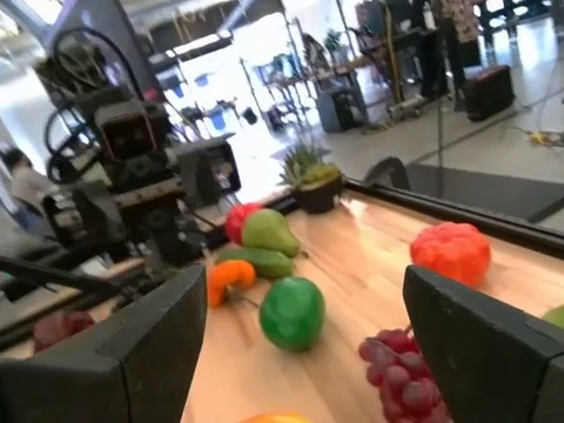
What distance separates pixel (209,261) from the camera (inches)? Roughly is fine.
Estimated at 27 in.
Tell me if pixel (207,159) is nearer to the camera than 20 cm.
No.
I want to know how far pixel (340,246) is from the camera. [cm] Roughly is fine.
It's about 57 cm away.
